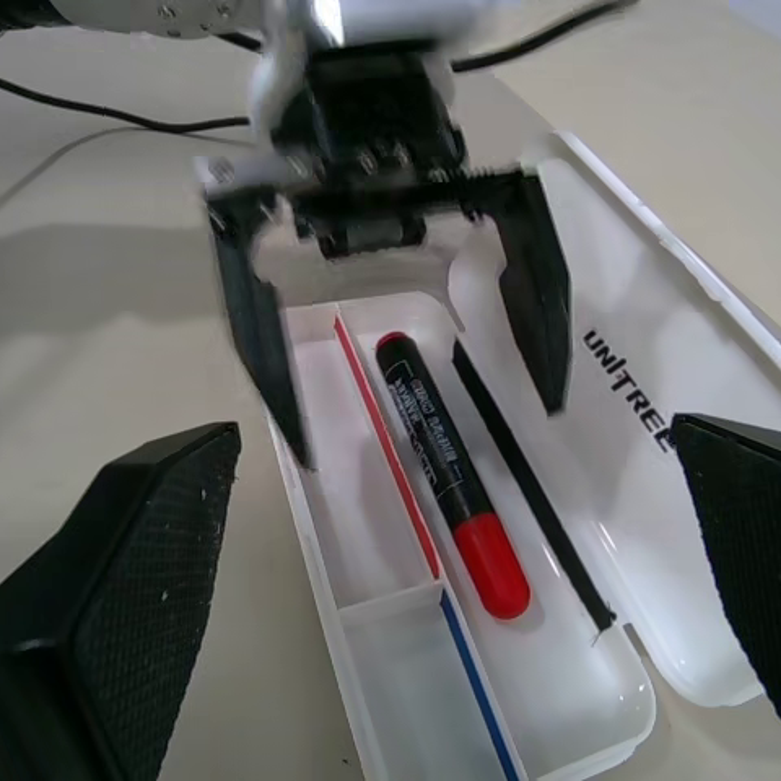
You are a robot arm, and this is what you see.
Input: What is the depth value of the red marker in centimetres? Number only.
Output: 22.4
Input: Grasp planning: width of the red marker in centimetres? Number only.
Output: 1.6
